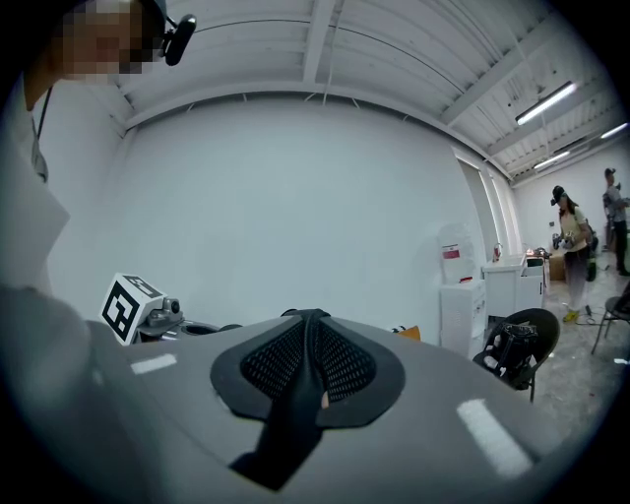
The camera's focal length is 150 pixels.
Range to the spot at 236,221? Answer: 0.850 m
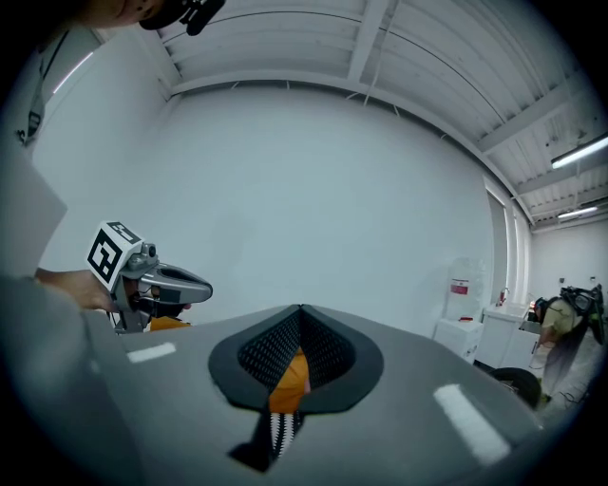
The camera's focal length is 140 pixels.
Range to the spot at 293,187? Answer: 0.894 m
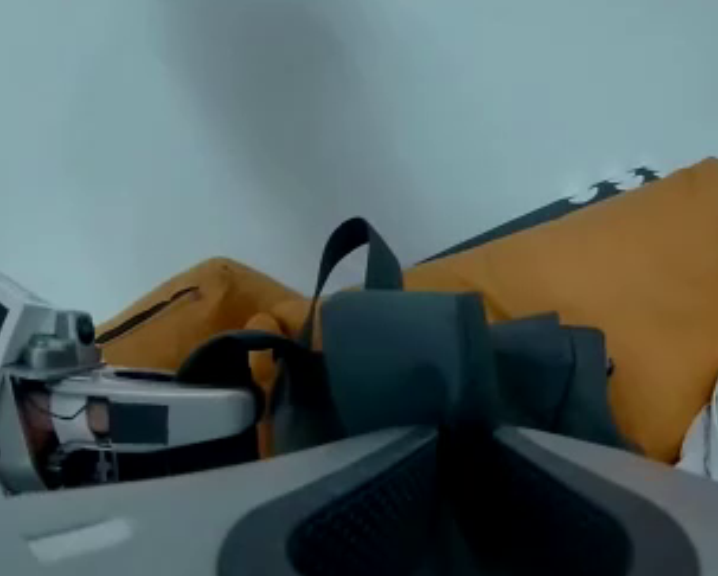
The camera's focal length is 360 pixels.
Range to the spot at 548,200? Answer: 0.434 m
